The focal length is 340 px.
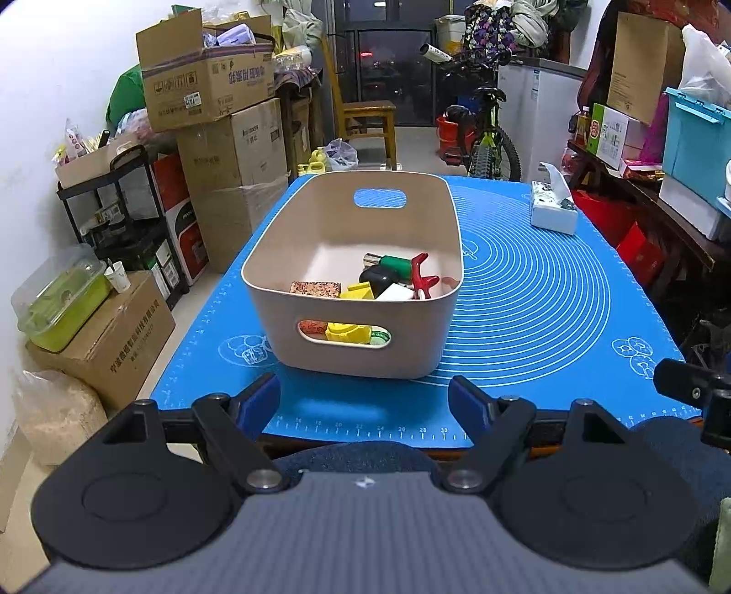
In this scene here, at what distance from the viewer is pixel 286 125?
1.30 metres

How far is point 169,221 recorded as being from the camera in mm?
1048

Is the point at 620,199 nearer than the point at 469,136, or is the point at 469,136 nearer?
the point at 620,199

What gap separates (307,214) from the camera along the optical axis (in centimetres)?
47.0

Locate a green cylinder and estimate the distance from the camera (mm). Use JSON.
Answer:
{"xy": [397, 263], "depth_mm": 455}

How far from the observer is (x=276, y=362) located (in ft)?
1.18

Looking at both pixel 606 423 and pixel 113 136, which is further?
pixel 113 136

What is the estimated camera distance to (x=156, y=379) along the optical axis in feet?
2.87

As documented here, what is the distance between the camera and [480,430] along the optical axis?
9.9cm

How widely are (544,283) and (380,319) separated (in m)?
0.31

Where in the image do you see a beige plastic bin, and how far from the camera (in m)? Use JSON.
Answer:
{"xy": [352, 361], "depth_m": 0.316}

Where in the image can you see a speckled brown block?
(314,289)

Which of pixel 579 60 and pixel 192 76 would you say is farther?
pixel 579 60

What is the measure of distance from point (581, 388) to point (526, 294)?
0.16 meters

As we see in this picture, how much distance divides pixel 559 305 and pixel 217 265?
1.23 metres

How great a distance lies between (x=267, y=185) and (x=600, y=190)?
138.9 cm

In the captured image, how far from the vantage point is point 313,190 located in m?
0.48

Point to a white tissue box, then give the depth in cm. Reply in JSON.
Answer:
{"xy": [552, 209], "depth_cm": 54.9}

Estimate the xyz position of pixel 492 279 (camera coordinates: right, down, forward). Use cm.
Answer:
(17.5, -2.7, 46.2)

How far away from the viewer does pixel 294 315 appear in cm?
28.3

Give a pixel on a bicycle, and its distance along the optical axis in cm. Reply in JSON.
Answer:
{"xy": [484, 136], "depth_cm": 112.1}

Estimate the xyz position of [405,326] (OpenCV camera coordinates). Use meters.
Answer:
(0.029, 0.022, 0.274)

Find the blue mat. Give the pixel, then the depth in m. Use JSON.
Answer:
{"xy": [539, 292], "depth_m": 0.439}
